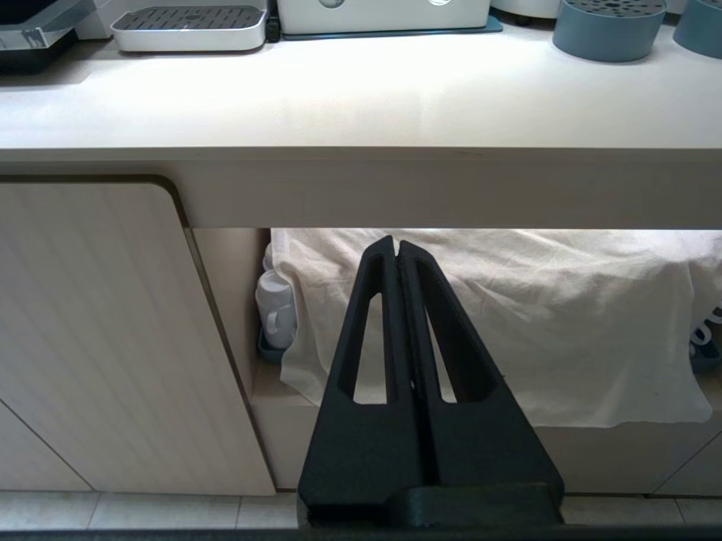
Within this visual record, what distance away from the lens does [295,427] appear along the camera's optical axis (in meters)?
0.88

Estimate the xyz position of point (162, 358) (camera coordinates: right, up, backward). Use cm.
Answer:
(-28.8, -12.8, -70.1)

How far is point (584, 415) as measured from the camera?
0.81 metres

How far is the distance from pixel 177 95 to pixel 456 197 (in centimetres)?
32.4

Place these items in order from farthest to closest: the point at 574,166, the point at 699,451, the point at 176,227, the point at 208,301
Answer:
the point at 699,451 > the point at 208,301 > the point at 176,227 > the point at 574,166

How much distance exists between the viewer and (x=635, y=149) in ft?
1.49

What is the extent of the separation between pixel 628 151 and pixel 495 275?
0.36 metres

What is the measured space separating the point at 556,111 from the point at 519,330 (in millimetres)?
394

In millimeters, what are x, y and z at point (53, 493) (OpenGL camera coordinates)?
(-720, -521, -1115)

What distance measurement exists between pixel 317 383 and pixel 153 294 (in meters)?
0.33

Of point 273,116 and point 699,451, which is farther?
point 699,451

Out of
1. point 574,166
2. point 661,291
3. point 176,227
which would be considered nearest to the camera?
point 574,166

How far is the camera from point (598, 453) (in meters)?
0.94

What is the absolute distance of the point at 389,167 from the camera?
1.546 feet

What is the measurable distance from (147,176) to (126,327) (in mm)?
259

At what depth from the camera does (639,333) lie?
779 millimetres

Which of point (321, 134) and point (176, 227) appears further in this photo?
point (176, 227)

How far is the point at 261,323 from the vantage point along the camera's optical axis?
0.88 meters

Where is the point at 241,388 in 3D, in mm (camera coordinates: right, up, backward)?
(-189, -185, -765)

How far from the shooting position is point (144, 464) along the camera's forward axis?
3.191 ft

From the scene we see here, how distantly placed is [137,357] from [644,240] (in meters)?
0.79

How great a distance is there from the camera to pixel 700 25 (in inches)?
23.67

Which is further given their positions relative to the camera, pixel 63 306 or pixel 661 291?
pixel 661 291
